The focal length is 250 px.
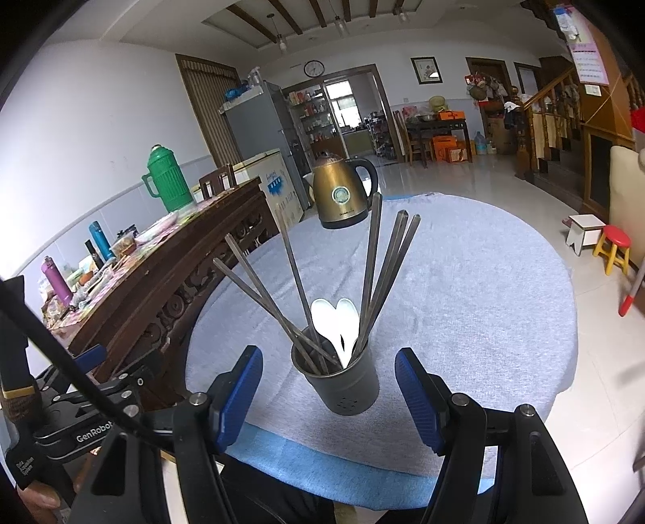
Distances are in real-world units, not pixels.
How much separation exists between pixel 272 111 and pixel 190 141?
1.044 m

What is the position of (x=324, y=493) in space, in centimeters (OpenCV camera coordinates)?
(-0.1, 21.9, 19.2)

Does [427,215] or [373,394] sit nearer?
[373,394]

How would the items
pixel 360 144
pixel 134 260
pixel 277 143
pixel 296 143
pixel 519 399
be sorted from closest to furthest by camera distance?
pixel 519 399
pixel 134 260
pixel 277 143
pixel 296 143
pixel 360 144

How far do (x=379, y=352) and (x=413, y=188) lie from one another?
2.822m

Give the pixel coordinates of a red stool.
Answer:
(613, 248)

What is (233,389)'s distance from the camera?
0.299 feet

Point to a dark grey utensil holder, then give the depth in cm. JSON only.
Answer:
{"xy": [347, 389], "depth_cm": 23.0}

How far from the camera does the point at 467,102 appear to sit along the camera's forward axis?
303.3 centimetres

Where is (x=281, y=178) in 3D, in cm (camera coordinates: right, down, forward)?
(-44.3, -107.5, 232.1)

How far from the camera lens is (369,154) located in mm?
4310

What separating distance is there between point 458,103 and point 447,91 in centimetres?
29.7

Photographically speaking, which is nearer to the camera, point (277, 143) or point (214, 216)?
point (214, 216)

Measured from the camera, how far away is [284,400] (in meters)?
0.310

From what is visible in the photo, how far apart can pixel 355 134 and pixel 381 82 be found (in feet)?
3.897

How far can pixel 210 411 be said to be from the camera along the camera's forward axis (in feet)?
0.256

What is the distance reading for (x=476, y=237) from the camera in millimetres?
473

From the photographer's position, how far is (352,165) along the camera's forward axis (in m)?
0.668

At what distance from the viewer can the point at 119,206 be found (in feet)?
3.702

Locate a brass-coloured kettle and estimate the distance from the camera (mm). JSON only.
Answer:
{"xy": [342, 194], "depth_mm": 664}
